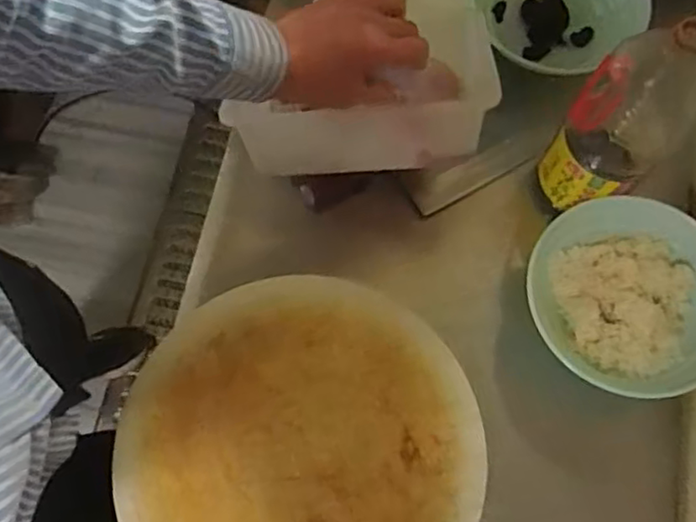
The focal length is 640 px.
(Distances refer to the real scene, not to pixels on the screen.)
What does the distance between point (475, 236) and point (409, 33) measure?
32.9 centimetres

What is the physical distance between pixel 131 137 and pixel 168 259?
14.23 inches

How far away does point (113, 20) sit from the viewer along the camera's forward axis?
409mm

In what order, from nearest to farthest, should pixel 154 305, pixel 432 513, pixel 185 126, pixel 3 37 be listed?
pixel 3 37 < pixel 432 513 < pixel 154 305 < pixel 185 126

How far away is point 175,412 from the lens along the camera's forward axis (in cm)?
68.4

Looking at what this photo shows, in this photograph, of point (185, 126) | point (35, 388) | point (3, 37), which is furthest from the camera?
point (185, 126)

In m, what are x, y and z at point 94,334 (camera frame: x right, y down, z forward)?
(-0.579, 0.168, 1.454)

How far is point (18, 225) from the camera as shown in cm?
155.1

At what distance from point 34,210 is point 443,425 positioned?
1.28 meters

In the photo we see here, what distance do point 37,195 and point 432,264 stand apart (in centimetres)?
117.5

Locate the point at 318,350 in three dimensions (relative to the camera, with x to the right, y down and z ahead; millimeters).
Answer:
(-32, 98, 699)

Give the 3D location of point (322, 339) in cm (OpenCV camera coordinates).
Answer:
(-2.8, 8.7, 70.3)

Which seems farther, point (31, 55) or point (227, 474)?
point (227, 474)

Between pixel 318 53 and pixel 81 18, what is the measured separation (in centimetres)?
19.0

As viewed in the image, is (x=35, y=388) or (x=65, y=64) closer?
(x=65, y=64)

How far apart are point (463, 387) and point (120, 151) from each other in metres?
1.27

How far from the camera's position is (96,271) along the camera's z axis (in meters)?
1.56

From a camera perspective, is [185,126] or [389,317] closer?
[389,317]

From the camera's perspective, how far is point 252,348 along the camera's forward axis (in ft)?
2.29

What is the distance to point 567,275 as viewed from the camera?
2.398 feet

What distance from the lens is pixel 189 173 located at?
64.15 inches

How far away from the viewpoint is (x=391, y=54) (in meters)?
0.53

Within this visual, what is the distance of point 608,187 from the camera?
70.3 cm
